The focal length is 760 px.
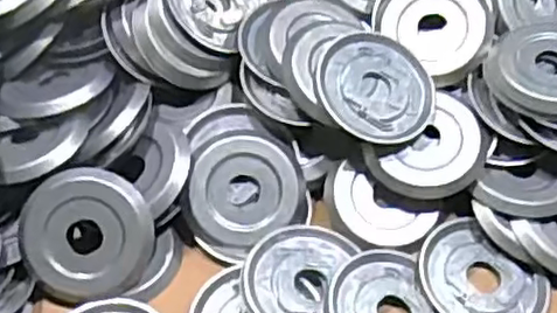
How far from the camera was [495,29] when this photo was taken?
57.2cm

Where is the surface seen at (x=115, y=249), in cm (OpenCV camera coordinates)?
(-10.6, 6.0, 49.8)

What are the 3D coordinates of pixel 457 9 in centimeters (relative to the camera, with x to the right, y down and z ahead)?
(13.3, -10.9, 56.2)

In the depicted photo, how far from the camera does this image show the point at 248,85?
0.553 metres

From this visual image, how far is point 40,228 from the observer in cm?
50.0

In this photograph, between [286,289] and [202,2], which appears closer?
[286,289]

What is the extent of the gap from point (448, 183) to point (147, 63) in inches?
9.05

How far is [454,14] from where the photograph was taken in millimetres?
564

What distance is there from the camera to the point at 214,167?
53.2cm

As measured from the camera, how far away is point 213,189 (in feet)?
1.731

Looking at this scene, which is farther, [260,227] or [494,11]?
[494,11]

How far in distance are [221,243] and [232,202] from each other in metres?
0.031

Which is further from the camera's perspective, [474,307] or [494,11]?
[494,11]

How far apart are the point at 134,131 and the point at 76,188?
0.061m

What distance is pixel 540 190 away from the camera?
530 millimetres

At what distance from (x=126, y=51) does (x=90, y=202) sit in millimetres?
120

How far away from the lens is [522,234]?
0.510 metres

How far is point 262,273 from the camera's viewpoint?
49.8 cm

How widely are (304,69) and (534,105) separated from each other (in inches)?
6.27

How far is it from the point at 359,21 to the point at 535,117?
149 mm

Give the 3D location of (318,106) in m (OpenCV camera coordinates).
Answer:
(0.027, -0.034, 0.522)
